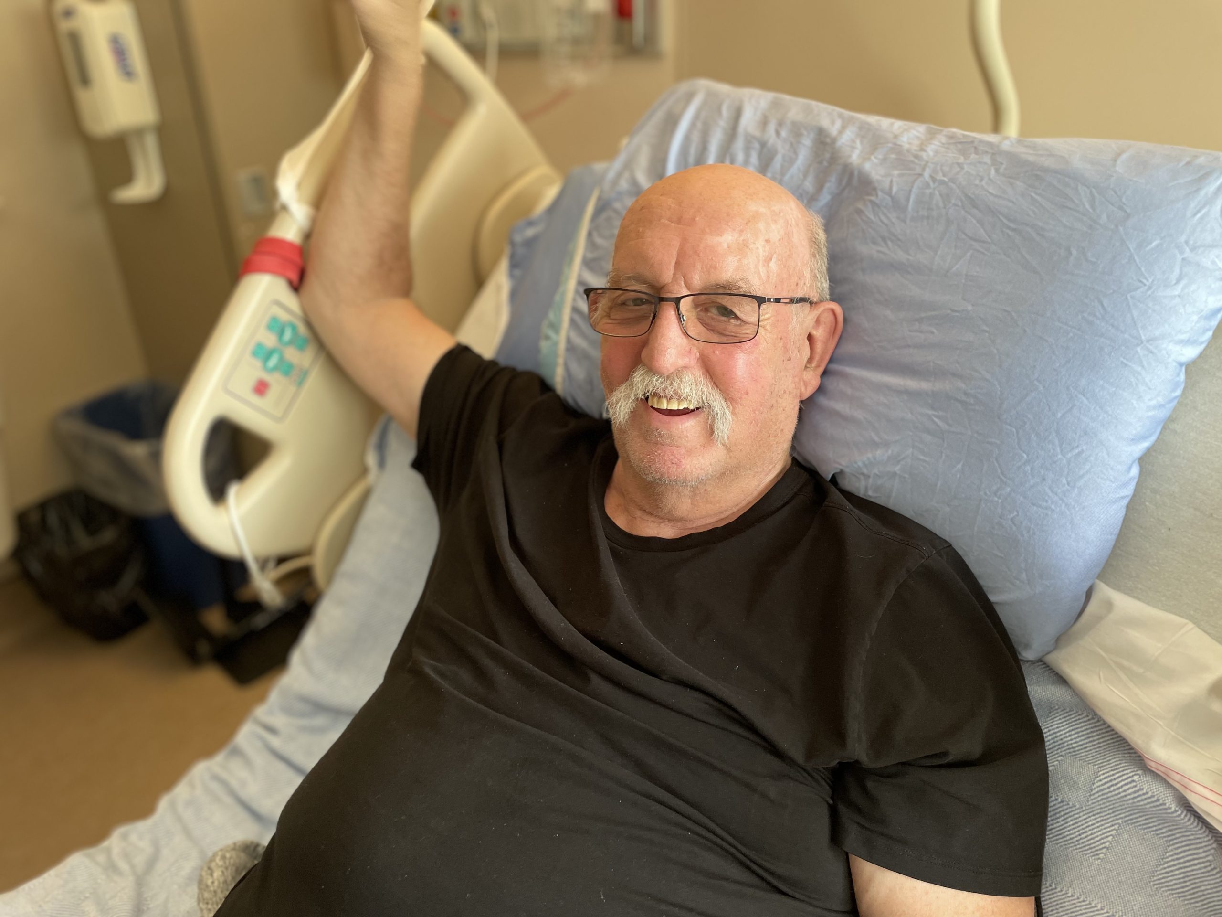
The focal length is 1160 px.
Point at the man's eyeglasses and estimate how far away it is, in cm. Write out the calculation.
Position in the image: (690, 313)
Edges: (590, 311), (810, 301)
Apparent size = √((810 - 590)² + (311 - 301)²) = 220 px
Physical size ≈ 13.5 cm
Distance = focal length · physical size / apparent size = 1160 · 13.5 / 220 = 71.2 cm
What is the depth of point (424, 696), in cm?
70.9
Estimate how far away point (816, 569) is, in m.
0.69
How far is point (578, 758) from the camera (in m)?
0.68
